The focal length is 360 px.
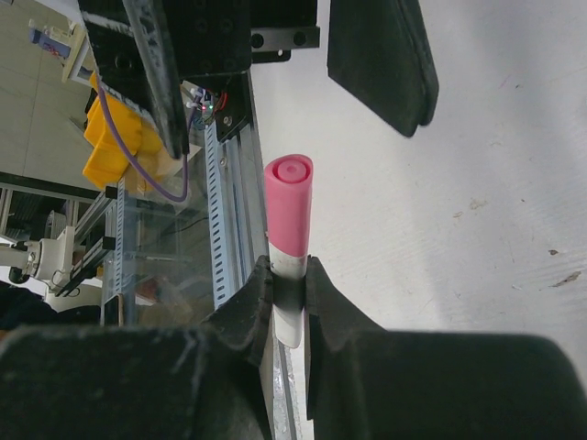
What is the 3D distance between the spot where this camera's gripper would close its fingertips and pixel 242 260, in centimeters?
28.3

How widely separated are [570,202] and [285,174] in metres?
0.20

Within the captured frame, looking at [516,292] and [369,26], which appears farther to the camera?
[516,292]

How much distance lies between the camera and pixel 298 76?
15.79 inches

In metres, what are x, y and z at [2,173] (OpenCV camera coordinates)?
(-1.829, -0.306, 2.208)

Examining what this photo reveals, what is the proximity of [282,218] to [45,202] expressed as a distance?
3039 mm

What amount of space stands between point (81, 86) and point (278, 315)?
10.454 feet

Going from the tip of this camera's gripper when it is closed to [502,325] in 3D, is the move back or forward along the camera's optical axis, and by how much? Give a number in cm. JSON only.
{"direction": "forward", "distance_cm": 6.7}

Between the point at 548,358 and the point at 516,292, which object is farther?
the point at 516,292

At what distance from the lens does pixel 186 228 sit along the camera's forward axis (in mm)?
560

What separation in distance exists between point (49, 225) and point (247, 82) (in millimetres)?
2656

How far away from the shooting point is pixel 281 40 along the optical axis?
15.7cm

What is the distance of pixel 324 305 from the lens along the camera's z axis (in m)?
0.09

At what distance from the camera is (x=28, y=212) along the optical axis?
2601 millimetres

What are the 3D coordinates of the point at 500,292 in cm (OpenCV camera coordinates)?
(12.8, 4.4, 22.1)

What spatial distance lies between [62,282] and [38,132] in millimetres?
2006

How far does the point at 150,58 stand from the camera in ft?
0.28

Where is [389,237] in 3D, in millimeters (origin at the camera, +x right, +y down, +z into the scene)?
(75, 12, 284)

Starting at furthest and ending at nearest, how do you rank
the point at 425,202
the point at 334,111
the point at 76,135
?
the point at 76,135, the point at 334,111, the point at 425,202

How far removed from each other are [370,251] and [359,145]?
9.7 centimetres

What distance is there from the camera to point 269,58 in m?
0.16

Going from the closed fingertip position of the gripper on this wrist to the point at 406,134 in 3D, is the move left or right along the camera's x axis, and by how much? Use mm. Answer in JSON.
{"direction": "right", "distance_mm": 34}

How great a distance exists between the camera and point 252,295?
3.92 inches

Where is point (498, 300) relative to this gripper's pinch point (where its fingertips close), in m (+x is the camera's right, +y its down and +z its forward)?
(0.128, 0.031, 0.071)

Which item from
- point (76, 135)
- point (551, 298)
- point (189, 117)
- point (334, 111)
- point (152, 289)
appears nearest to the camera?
point (551, 298)

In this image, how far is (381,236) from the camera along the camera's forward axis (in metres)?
0.29
